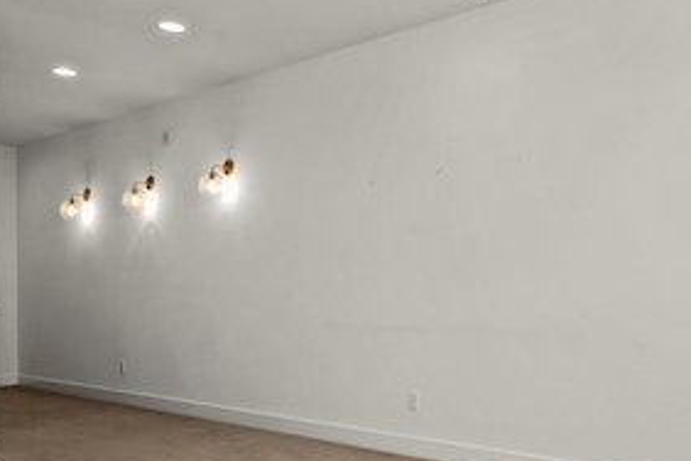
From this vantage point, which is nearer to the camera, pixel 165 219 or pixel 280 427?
pixel 280 427

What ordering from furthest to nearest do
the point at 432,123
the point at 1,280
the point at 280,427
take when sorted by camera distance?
1. the point at 1,280
2. the point at 280,427
3. the point at 432,123

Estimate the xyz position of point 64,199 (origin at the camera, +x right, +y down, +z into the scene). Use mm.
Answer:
(-3009, -278, 9031)

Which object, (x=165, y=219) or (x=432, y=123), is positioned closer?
(x=432, y=123)

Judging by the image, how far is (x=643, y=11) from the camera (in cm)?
396

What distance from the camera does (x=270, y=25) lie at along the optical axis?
5.50m

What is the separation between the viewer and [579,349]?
159 inches

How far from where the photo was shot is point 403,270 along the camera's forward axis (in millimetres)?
5168

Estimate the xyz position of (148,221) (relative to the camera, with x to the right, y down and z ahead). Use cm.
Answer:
(-184, -4, 771)

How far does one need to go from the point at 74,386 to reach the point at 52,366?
586mm

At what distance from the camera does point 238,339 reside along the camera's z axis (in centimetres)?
652

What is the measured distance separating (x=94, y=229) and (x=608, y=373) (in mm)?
6218

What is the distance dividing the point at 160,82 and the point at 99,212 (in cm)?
205

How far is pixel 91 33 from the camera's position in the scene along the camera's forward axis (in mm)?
5891

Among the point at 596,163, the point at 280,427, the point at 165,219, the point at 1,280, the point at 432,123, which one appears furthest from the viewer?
the point at 1,280

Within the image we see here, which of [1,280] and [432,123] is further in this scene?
[1,280]

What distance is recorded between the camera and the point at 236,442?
18.3ft

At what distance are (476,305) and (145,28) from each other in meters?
3.07

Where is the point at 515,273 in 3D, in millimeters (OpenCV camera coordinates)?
(1073, 269, 4435)

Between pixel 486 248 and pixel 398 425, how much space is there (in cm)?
144

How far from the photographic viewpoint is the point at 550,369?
417 cm

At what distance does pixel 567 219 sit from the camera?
4180 mm

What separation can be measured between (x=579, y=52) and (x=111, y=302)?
5.70 m
